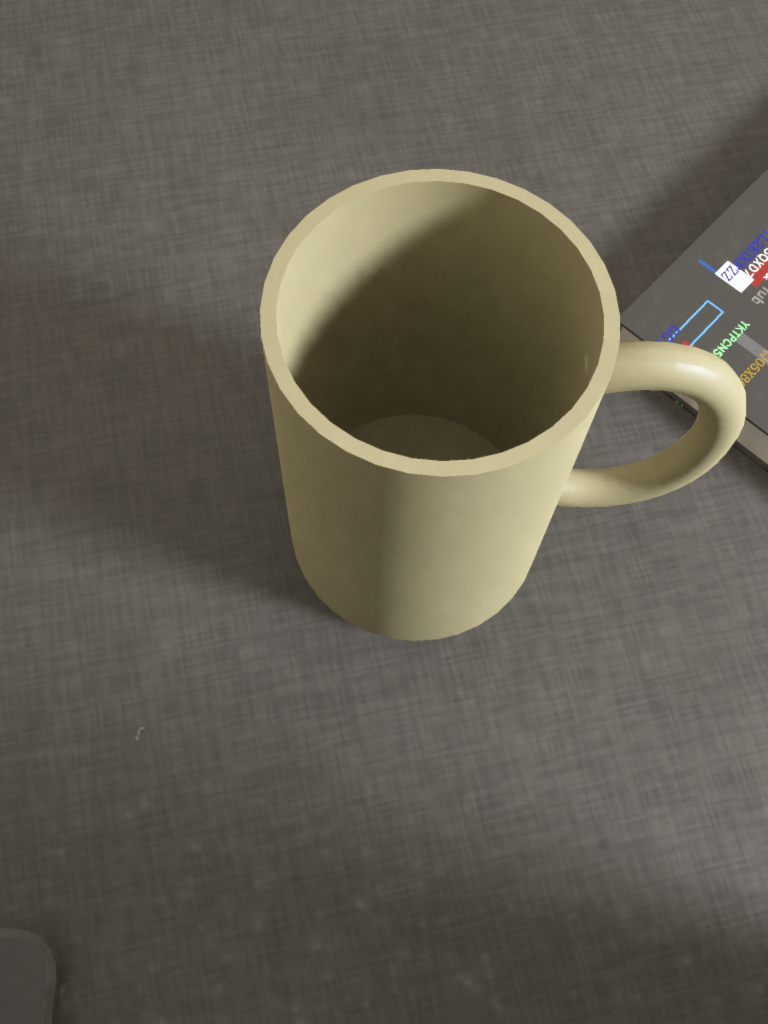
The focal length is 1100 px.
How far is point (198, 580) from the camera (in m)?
0.292
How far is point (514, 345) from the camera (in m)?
0.258
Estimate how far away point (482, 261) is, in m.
0.239
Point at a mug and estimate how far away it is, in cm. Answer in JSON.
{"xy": [452, 372], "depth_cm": 28.4}
